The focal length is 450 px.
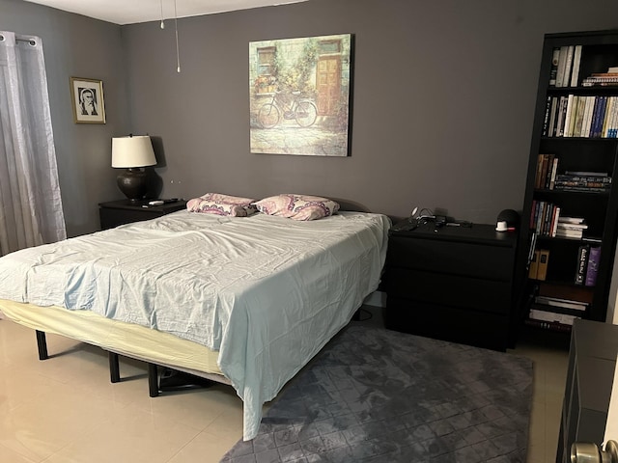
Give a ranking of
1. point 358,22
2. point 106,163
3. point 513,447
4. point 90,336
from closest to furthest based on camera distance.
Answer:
point 513,447 → point 90,336 → point 358,22 → point 106,163

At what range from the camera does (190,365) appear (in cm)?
201

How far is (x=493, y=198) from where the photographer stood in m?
3.15

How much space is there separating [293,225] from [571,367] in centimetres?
218

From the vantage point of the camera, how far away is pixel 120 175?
420 cm

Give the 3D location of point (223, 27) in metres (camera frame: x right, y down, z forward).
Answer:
(-0.74, -1.76, 3.83)

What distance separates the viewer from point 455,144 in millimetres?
3201

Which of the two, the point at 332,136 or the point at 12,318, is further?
the point at 332,136

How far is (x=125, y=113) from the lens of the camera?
4391mm

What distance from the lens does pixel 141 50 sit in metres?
4.24

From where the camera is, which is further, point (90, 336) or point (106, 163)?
point (106, 163)

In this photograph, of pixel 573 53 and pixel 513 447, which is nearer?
pixel 513 447

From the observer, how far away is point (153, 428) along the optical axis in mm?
2074

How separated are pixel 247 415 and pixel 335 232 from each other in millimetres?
1345

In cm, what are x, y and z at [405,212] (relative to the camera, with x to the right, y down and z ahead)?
(74, -15, 345)

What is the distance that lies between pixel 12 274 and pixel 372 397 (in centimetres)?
203

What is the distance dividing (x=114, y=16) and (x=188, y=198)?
1726mm

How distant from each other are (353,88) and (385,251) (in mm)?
1287

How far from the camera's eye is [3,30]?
3.33m

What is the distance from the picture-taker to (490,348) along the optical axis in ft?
9.25

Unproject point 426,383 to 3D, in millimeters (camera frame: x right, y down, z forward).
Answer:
(640, 830, 2430)

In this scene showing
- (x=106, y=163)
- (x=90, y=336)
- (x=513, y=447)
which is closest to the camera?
(x=513, y=447)

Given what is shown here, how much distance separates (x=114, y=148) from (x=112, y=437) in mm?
2815
